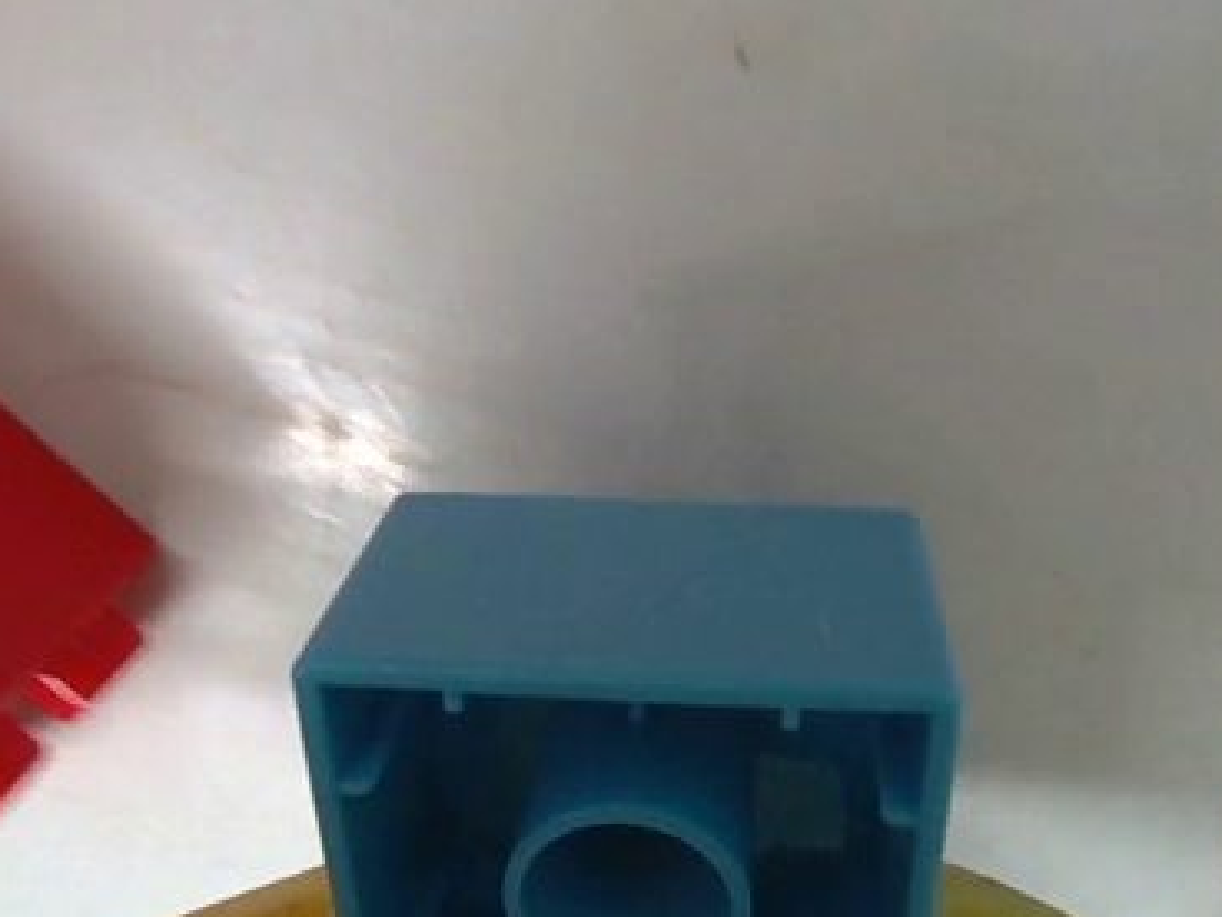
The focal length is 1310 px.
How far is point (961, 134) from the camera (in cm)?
8.8
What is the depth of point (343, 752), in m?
0.067
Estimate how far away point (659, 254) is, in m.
0.094
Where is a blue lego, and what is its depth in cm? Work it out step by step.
Pixel: (622, 666)
Endpoints: (330, 878), (941, 878)
Apparent size = 941 - 330 = 611 px
Actual size: about 3.1 cm
Distance from the camera = focal length * actual size / apparent size = 1310 * 3.1 / 611 = 6.6 cm
